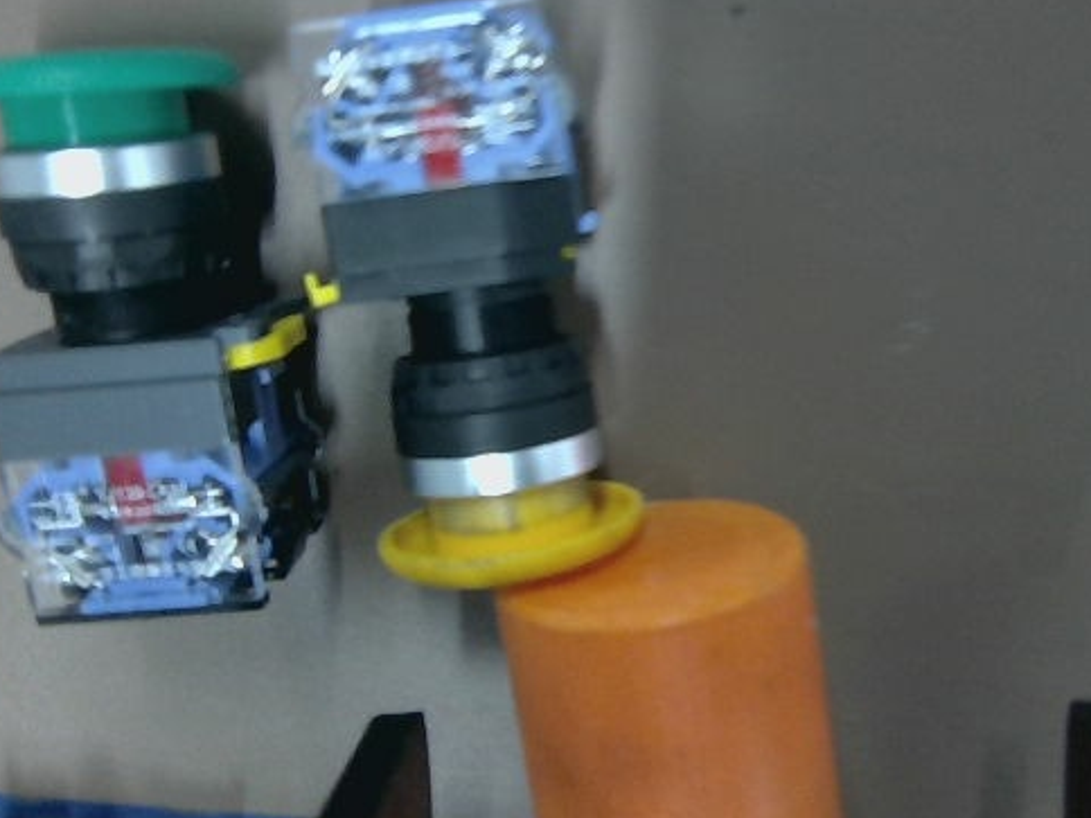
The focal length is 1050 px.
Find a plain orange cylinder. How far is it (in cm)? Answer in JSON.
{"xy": [668, 683], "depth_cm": 14.0}
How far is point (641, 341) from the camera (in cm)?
17.0
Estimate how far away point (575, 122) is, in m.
0.164
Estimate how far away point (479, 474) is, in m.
0.139
